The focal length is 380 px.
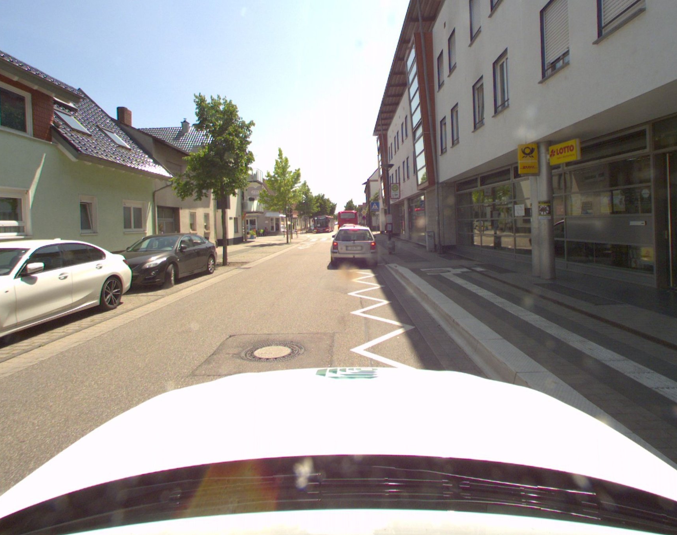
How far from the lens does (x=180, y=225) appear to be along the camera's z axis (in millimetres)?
22542

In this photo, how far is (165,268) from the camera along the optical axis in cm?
999

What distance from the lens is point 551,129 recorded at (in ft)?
24.3

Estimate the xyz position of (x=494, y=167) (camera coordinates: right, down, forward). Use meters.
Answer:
(5.21, -3.32, 12.37)

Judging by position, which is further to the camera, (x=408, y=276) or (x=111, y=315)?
(x=408, y=276)

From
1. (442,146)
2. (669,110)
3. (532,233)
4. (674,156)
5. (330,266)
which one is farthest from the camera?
(442,146)

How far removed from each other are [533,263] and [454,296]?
10.6 ft

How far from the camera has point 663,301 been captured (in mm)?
5868

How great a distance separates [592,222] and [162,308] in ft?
30.8

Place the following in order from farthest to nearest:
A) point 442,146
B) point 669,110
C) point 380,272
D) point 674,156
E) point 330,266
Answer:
point 442,146 → point 330,266 → point 380,272 → point 674,156 → point 669,110

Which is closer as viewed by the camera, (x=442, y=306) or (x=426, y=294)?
(x=442, y=306)

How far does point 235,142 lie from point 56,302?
11015mm

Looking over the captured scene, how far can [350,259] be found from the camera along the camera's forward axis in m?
13.2

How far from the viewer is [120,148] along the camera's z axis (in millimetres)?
15948

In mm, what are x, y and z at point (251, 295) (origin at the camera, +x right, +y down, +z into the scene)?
(-1896, 586, 8444)

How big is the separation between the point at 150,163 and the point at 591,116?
17712 millimetres

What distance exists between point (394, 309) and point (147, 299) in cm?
546

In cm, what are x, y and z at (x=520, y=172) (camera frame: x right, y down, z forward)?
(409, -211, 831)

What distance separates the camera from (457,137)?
46.6 ft

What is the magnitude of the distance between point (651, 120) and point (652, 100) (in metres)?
1.55

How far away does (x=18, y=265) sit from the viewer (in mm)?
5908

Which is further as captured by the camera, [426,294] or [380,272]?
[380,272]

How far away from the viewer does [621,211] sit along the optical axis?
877 cm
